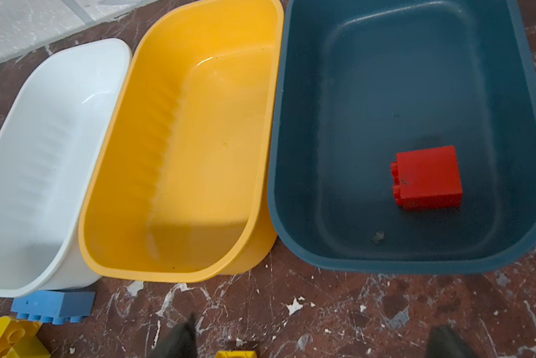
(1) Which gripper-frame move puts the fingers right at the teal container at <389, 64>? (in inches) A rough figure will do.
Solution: The fingertips need to go 3 in to the right, 1 in up and 9 in forward.
